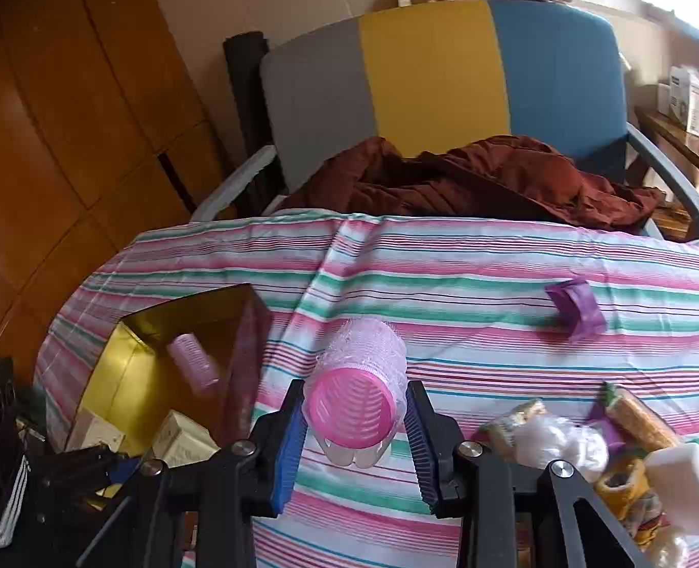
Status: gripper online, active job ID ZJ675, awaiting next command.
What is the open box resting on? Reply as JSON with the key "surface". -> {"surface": "table covered with a cloth"}
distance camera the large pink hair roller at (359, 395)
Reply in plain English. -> About 0.097 m from the camera.
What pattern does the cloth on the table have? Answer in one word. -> Striped
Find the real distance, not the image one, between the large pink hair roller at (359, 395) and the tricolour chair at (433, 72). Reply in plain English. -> 0.879 m
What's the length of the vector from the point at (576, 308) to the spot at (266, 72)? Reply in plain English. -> ~1.089 m
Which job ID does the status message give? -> Job ID ZJ675
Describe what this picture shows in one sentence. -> A gripper holds a pink hair roller above a cloth-covered table with an open box on the left, assorted small items on the right and a chair behind.
